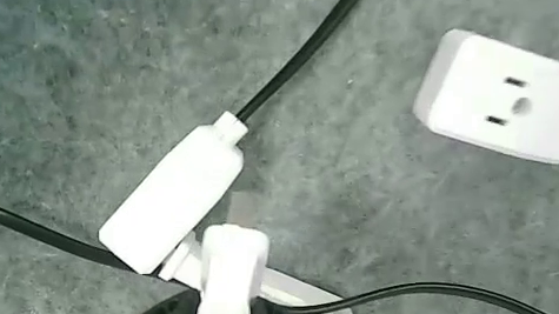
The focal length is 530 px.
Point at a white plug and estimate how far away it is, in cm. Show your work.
Location: (490, 94)
Edges: (501, 151), (534, 53)
Apparent span = √((534 - 501)² + (151 - 53)²) = 103 px
Physical span ≈ 3.0 cm
Depth = focal length · physical span / apparent span = 530 · 3.0 / 103 = 15.4 cm
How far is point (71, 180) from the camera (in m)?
0.189
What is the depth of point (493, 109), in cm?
16.1
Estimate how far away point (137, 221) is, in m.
0.163
